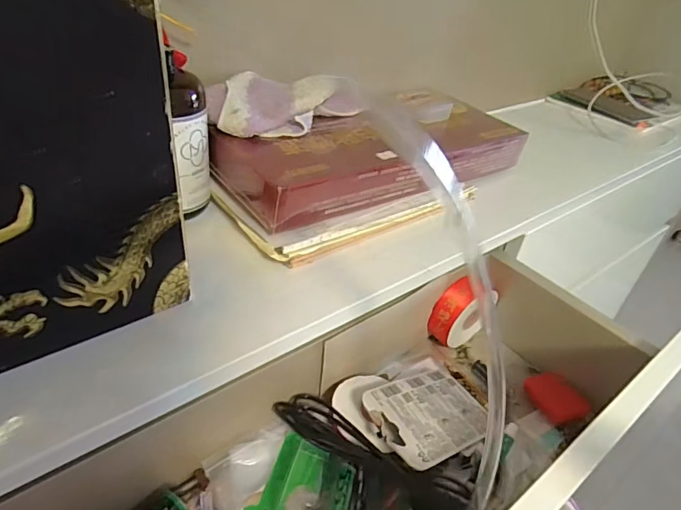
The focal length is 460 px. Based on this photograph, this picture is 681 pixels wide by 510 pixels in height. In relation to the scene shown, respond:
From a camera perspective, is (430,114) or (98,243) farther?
(430,114)

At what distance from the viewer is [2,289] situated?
25.7 centimetres

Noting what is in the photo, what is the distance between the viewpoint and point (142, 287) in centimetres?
32.2

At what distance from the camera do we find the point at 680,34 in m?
0.878

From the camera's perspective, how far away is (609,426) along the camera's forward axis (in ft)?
1.047

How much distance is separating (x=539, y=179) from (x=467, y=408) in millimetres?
609

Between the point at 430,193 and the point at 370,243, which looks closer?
the point at 370,243

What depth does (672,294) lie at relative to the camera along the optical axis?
2150 mm

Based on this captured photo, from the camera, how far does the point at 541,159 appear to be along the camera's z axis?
34.60 inches

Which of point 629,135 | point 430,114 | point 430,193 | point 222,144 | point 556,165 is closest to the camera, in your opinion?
point 222,144

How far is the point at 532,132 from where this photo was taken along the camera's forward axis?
0.865 meters

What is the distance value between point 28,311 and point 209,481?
0.195m

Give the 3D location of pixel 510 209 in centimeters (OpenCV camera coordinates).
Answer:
(33.9, -9.1, 92.2)

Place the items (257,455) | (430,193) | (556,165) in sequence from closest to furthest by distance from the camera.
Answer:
(257,455) < (430,193) < (556,165)

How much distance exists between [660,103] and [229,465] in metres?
0.979

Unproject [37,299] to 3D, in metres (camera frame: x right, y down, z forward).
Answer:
(-0.180, 0.027, 0.275)

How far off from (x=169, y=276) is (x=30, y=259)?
90 mm

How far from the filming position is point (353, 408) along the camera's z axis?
0.405 m

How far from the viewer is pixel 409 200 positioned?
483mm

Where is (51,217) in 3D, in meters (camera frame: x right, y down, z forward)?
(-0.161, -0.021, 0.258)

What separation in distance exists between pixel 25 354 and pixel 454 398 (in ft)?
1.133

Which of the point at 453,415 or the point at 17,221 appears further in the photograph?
the point at 453,415

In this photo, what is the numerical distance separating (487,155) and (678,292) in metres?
2.137
